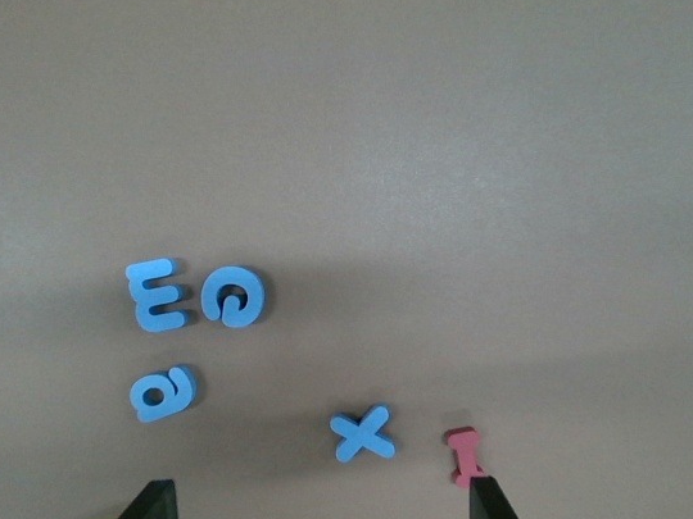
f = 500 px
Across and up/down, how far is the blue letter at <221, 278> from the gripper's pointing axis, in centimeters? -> 5.7 cm left and 6.3 cm up
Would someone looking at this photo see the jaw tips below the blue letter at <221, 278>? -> yes
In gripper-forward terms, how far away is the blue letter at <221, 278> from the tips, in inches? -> 3.8 in
